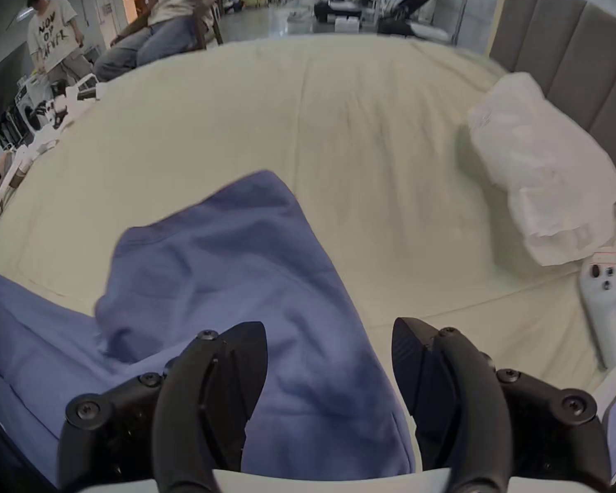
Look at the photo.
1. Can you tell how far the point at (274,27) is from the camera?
Roughly 241.2 cm.
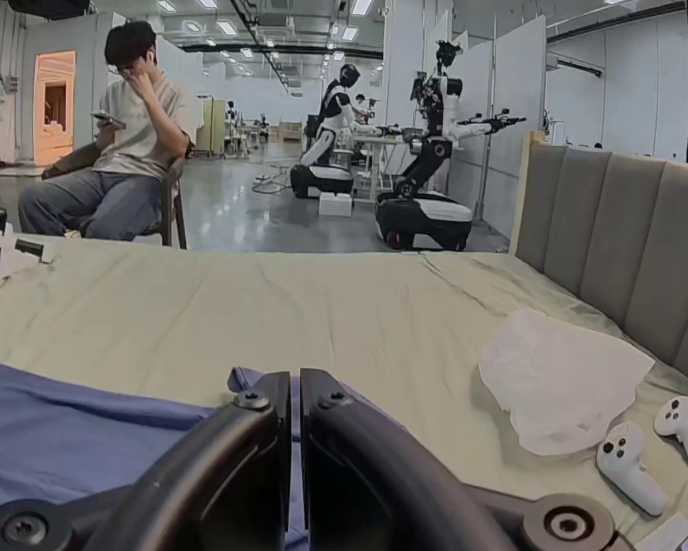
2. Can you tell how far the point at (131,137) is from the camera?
Roughly 133.0 cm.
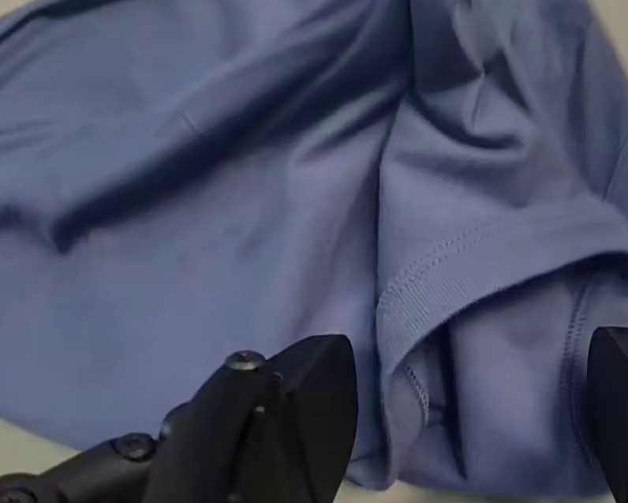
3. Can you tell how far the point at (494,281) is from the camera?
Roughly 11.4 cm.
